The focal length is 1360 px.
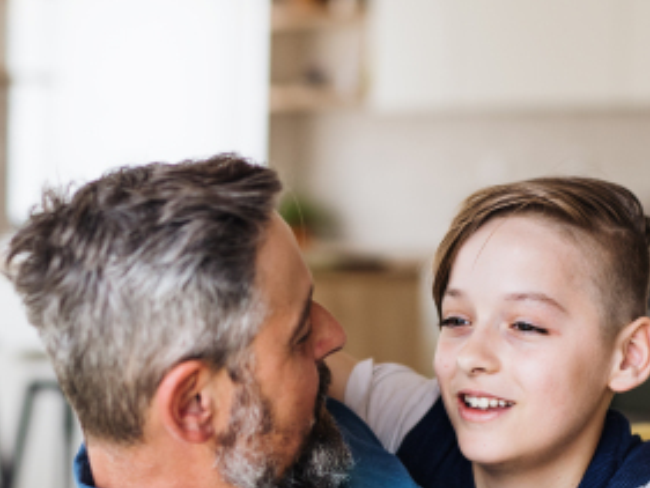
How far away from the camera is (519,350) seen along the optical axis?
52.5 inches

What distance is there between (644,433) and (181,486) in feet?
3.02

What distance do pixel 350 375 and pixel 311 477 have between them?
414 millimetres

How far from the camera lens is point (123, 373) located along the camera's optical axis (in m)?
1.13

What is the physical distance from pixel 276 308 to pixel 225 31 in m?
6.88

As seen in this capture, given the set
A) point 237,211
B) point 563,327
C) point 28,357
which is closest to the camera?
point 237,211

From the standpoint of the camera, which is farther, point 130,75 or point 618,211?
point 130,75

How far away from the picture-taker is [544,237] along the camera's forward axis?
4.45ft

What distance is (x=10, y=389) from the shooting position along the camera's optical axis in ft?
17.3

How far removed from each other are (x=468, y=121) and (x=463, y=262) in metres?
6.43

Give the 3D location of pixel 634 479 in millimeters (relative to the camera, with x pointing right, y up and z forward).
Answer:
(302, -230, 1310)

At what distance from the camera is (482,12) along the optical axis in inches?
285

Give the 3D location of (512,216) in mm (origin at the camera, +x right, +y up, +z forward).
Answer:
(190, 28, 1380)

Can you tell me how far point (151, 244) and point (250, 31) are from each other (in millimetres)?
7009

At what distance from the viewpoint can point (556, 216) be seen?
1364 millimetres

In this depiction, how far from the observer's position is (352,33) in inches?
322

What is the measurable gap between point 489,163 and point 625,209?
20.7 feet

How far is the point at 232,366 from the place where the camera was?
3.73 ft

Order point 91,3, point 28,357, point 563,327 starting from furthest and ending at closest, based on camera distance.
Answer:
point 91,3 > point 28,357 > point 563,327

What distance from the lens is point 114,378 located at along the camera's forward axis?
3.74 ft

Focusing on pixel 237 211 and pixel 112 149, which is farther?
pixel 112 149

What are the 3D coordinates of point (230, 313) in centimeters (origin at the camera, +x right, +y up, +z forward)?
(-8, -6, 112)
